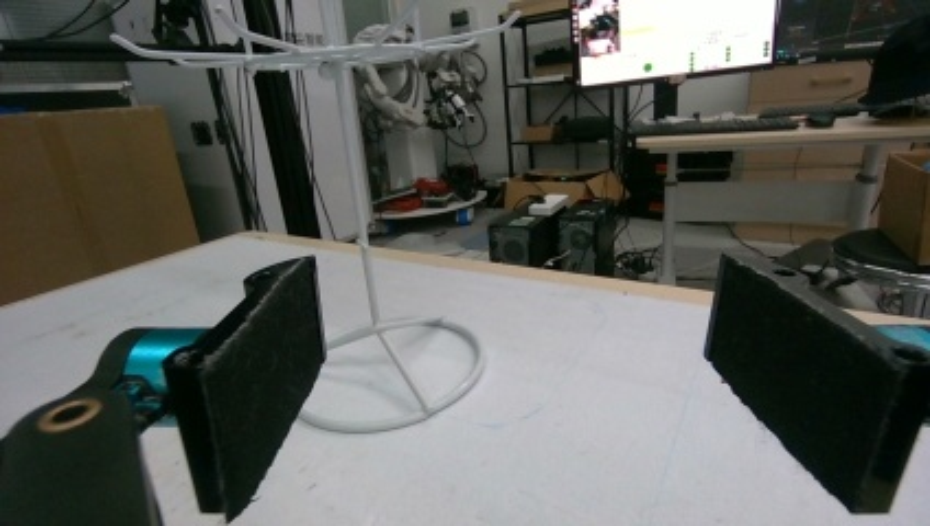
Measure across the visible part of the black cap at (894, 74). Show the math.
Physical size ≈ 16.4 cm
Endpoints: (894, 31), (894, 101)
Apparent size = 101 − 31 = 70 px
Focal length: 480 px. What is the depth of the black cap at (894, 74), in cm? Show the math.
Depth = focal length × physical size ÷ apparent size = 480 × 16.4 ÷ 70 = 112.5 cm
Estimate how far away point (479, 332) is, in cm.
37.3
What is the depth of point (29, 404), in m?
0.34
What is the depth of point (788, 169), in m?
2.06
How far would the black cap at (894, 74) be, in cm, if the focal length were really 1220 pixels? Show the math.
Depth = focal length × physical size ÷ apparent size = 1220 × 16.4 ÷ 70 = 285.8 cm
